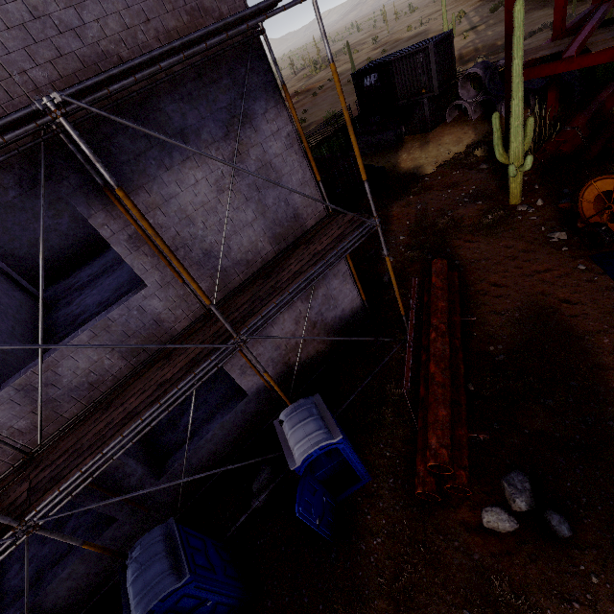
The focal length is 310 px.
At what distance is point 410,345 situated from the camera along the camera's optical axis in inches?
278

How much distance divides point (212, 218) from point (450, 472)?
7017 mm

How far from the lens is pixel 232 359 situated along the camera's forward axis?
777cm

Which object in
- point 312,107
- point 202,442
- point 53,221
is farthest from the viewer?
point 312,107

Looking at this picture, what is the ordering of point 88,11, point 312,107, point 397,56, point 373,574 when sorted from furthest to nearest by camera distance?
1. point 312,107
2. point 397,56
3. point 373,574
4. point 88,11

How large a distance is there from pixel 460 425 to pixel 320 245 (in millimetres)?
4978

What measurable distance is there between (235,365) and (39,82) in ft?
20.3

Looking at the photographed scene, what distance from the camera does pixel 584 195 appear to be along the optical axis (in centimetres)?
914

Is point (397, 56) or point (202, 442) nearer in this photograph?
point (202, 442)

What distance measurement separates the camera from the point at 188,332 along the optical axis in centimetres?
646

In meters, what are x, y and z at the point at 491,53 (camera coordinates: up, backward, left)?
(33.42, -40.44, -24.33)

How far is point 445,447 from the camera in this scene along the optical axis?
609 centimetres

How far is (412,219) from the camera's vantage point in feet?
47.9

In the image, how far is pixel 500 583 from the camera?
5188 millimetres

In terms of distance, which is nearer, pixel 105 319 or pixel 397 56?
pixel 105 319

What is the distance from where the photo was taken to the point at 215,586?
5656 millimetres

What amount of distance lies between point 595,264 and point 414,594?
9706 millimetres

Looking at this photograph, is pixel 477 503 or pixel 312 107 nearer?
pixel 477 503

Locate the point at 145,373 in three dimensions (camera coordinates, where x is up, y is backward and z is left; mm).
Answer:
(-1311, -6035, 3178)

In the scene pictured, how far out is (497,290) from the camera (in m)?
9.62

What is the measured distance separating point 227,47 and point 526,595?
10538 millimetres

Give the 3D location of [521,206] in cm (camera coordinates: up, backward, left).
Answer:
(390, -1193, -833)

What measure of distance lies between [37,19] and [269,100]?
3.65m
